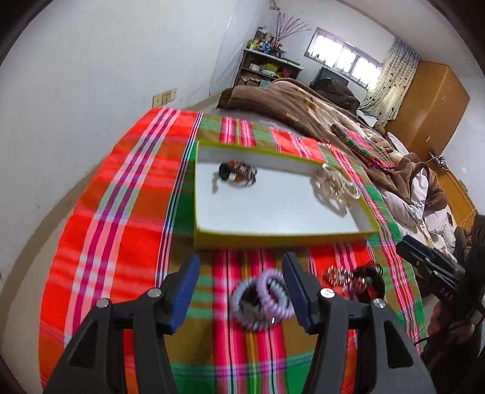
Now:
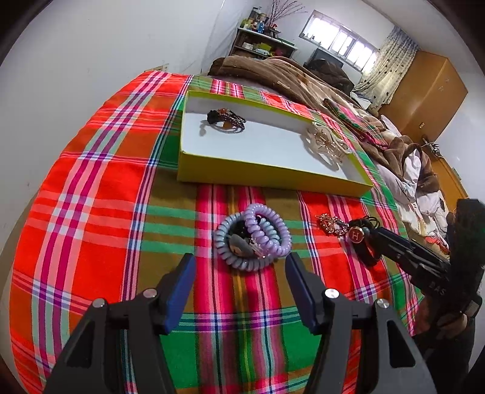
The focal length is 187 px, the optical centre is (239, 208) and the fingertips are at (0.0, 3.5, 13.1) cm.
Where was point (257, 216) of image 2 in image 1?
[268, 281]
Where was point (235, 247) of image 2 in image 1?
[248, 312]
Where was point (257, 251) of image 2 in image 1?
[267, 315]
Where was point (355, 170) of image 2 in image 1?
[363, 213]
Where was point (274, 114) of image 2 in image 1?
[284, 160]
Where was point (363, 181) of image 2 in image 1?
[370, 227]
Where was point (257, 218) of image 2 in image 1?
[268, 285]
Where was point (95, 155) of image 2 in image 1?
[110, 215]
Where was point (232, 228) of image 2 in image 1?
[245, 295]
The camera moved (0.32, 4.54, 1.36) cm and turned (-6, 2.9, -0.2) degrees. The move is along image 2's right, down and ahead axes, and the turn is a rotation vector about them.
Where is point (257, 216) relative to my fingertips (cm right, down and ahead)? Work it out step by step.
In image 1: (268, 281)
Lens distortion: too large to triangulate
Estimated depth ≈ 16.3 cm
Right of the camera = (x - centre x) · depth / focal length = (257 - 239) · 16.3 / 187 = 1.6 cm
Down from the camera = (y - centre y) · depth / focal length = (216 - 208) · 16.3 / 187 = 0.7 cm
Offset = (right, down, depth) - fingertips = (1.6, 0.7, 16.3) - (0.0, 3.5, 13.1) = (1.6, -2.8, 3.2) cm
Between the fingers? no
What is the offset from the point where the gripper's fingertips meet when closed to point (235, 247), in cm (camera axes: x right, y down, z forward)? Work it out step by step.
In image 1: (248, 312)
Lens distortion: too large to triangulate
Estimated depth ≈ 13.2 cm
Right of the camera = (x - centre x) · depth / focal length = (235 - 239) · 13.2 / 187 = -0.3 cm
Down from the camera = (y - centre y) · depth / focal length = (247 - 208) · 13.2 / 187 = 2.8 cm
Offset = (right, down, depth) - fingertips = (-0.3, 2.8, 13.2) - (0.0, 3.5, 13.1) = (-0.3, -0.7, 0.1) cm
Between the fingers? yes
